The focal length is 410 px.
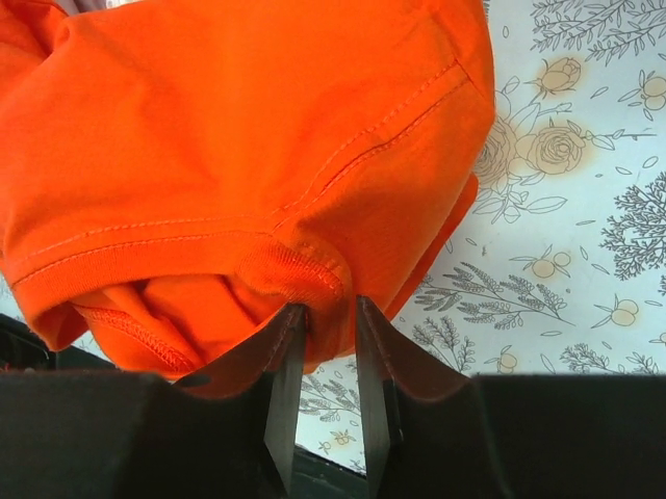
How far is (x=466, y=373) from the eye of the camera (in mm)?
258

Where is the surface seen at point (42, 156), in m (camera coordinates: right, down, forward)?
(-0.126, -0.042, 0.175)

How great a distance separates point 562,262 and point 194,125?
0.679 ft

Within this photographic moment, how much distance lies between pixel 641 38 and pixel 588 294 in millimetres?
135

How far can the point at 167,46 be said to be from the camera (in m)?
0.181

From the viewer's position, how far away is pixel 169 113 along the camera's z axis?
0.577ft

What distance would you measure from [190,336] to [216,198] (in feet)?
0.240

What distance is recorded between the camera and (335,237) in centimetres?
14.7

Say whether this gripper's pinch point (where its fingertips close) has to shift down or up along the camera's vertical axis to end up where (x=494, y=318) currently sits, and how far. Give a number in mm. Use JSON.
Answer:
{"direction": "down", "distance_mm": 20}

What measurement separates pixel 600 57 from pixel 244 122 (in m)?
0.190

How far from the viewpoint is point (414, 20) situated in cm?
14.9

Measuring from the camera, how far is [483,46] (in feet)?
0.501

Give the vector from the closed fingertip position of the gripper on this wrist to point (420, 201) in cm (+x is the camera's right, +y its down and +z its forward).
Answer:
(3.4, -3.9, 0.4)

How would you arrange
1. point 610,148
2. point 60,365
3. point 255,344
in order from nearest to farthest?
point 255,344
point 610,148
point 60,365

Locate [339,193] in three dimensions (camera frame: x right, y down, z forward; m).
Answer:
(0.002, -0.021, 0.144)

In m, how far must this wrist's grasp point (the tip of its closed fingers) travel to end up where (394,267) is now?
0.032

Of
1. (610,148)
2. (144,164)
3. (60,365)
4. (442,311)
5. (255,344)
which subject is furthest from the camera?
(60,365)

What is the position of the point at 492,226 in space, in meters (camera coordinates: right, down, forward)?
(0.095, -0.017, 0.243)

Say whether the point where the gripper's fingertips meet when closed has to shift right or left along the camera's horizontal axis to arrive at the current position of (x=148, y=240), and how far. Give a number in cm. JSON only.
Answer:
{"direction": "left", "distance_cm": 7.9}

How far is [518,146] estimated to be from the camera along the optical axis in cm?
23.2

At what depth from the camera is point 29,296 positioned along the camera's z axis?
18.1 cm

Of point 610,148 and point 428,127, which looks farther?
point 610,148

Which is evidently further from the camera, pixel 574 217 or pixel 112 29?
pixel 574 217

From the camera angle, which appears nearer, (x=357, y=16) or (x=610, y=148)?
(x=357, y=16)

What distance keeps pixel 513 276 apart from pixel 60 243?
23.6 cm

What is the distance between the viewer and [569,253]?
228mm

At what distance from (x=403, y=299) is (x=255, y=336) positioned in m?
0.170
